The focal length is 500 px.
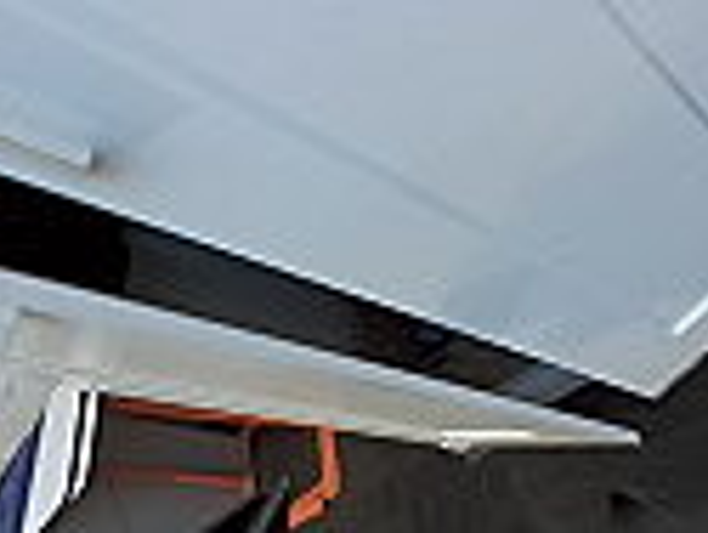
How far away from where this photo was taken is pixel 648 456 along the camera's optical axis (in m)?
0.780

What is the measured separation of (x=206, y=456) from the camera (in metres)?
1.644

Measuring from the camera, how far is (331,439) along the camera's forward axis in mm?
1421

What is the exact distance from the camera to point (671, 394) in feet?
2.581

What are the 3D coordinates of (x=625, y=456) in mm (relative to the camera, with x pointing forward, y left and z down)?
(810, -455, 318)

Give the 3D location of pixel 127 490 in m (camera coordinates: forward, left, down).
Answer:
(1.431, 0.653, 0.646)

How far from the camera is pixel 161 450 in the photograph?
1.569 m

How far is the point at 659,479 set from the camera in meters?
0.759

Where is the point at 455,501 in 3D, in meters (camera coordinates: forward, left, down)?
(1.036, -0.217, 0.499)

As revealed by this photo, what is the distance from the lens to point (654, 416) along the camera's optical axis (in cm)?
79.2

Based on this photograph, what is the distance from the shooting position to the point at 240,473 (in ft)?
5.476

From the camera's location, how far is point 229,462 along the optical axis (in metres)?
1.676
